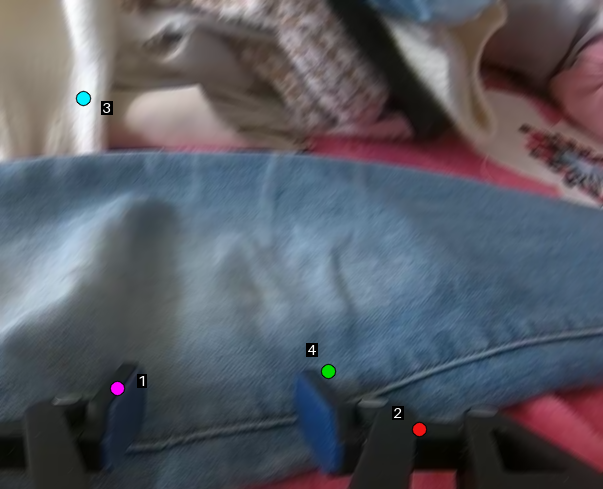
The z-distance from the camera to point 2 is 3.8 inches.
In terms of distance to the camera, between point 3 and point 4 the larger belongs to point 3.
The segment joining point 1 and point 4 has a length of 2.8 inches.
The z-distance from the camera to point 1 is 4.3 inches.
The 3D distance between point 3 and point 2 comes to 8.4 inches.
